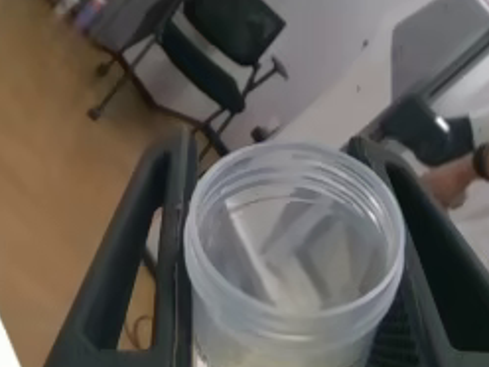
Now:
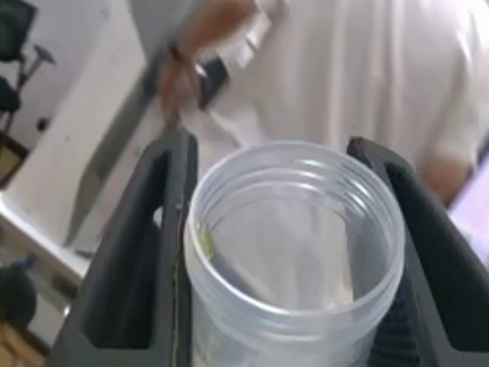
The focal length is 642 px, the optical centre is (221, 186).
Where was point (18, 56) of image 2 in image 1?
[254, 63]
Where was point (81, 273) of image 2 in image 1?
[258, 288]
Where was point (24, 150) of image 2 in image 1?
[227, 152]
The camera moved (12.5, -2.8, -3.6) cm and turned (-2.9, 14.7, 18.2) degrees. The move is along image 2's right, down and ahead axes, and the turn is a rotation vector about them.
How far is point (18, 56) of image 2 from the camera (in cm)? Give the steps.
In image 1: (254, 63)
Lens distortion: small
Corrected for the turn = (254, 63) rotated by (2.9, -14.7, -18.2) degrees = (42, 48)
Disparity in x = 42 − 18 = 24 px
Pixels from centre = 42 − 221 = -179 px
Depth = (focal length × move right − pixels from centre × move ahead) ÷ disparity = (642 × 12.5 − (-179) × (-3.6)) ÷ 24 = (8025 − 644.4) ÷ 24 = 7380.6 ÷ 24 = 307.5 cm
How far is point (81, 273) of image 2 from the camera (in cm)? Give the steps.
In image 1: (258, 288)
Lens distortion: small
Corrected for the turn = (258, 288) rotated by (2.9, -14.7, -18.2) degrees = (120, 266)
Disparity in x = 120 − 81 = 39 px
Pixels from centre = 120 − 221 = -101 px
Depth = (focal length × move right − pixels from centre × move ahead) ÷ disparity = (642 × 12.5 − (-101) × (-3.6)) ÷ 39 = (8025 − 363.6) ÷ 39 = 7661.4 ÷ 39 = 196.4 cm
